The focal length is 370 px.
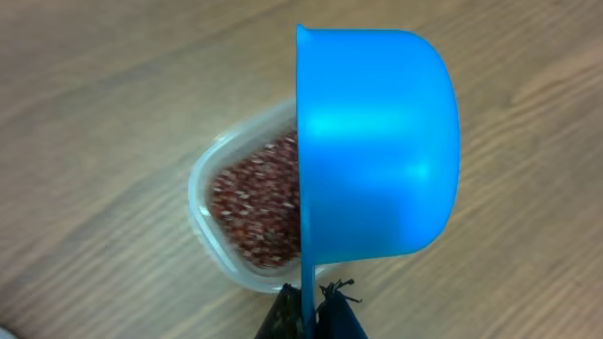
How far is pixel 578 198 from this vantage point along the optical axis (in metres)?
0.371

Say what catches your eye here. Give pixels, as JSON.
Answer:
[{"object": "clear tub", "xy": [216, 216]}, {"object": "blue scoop", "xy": [376, 140]}]

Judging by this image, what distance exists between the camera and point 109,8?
344mm

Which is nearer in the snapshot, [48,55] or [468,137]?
[48,55]

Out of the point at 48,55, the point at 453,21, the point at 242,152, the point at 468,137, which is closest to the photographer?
the point at 242,152

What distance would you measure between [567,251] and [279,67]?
1.119 feet

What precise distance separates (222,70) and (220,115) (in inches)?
1.75

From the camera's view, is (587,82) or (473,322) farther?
(587,82)

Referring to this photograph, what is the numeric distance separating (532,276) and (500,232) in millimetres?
53

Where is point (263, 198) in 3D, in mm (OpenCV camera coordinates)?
(-28, 22, 282)

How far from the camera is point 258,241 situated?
27.3 centimetres

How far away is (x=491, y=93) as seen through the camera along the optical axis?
1.254 feet

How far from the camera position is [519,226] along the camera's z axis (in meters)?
0.356

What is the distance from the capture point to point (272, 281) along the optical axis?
0.250m

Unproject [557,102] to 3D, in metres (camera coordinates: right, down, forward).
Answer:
(0.283, -0.074, 0.392)

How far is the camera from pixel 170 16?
350mm

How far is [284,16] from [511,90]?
0.251m

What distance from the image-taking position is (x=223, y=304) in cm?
30.5
